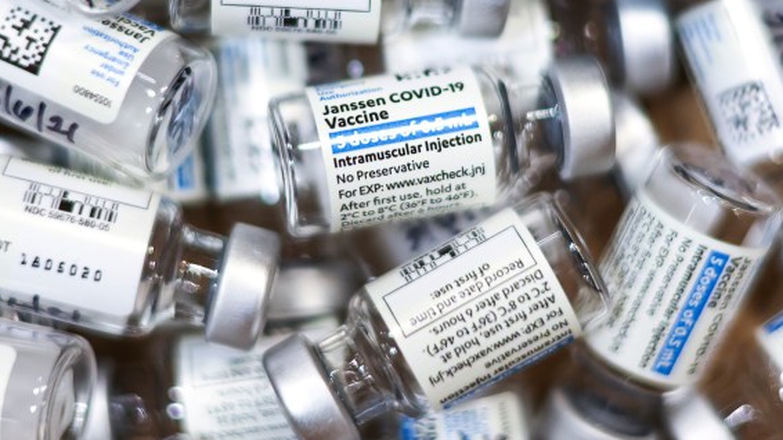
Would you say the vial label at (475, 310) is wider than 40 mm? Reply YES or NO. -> NO.
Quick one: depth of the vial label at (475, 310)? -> 16.9 cm or so.
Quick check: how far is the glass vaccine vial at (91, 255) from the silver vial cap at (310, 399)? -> It comes to 2.6 cm.
